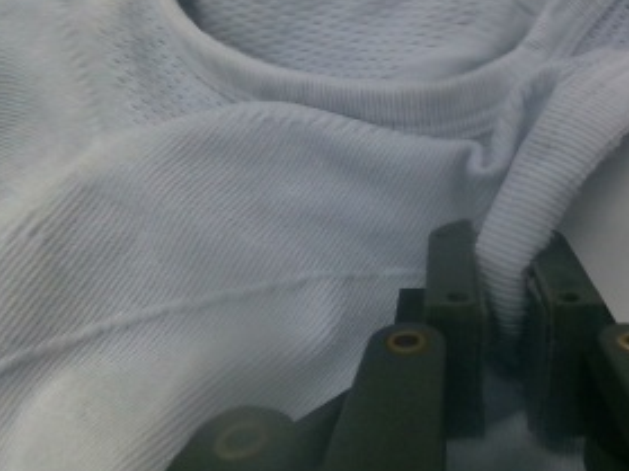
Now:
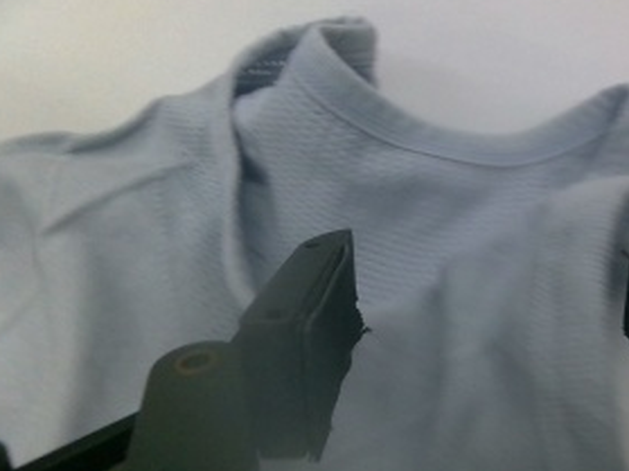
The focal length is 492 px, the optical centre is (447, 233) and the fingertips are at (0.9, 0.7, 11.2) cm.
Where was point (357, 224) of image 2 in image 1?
[291, 3]
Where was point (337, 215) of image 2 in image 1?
out of view
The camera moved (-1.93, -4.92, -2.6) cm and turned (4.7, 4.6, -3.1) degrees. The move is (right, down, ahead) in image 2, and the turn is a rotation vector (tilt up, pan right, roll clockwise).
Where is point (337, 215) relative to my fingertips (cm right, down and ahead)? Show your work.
Same point in image 1: out of view, so can't triangulate
Depth ≈ 16.6 cm
Right of the camera = (x - centre x) · depth / focal length = (337 - 447) · 16.6 / 492 = -3.7 cm
Down from the camera = (y - centre y) · depth / focal length = (215 - 233) · 16.6 / 492 = -0.6 cm
Offset = (right, down, depth) - fingertips = (-3.7, -0.6, 16.6) - (0.9, 0.7, 11.2) = (-4.6, -1.3, 5.4) cm
Between the fingers? no
